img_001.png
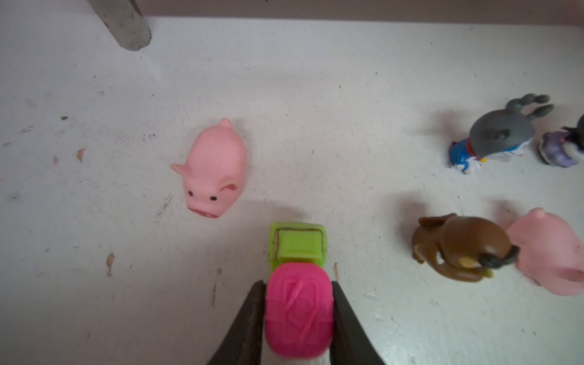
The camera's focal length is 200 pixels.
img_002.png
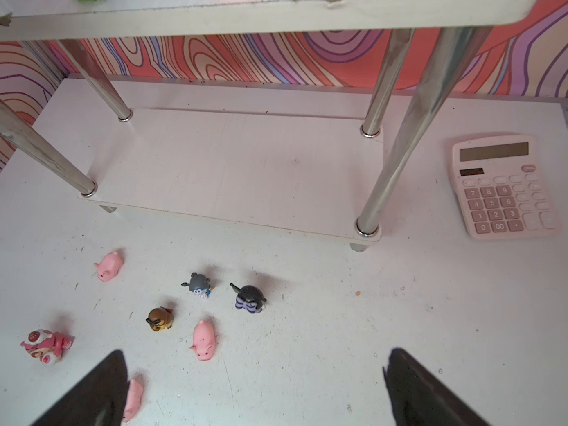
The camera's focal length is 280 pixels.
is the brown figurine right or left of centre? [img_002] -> left
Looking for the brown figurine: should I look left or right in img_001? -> right
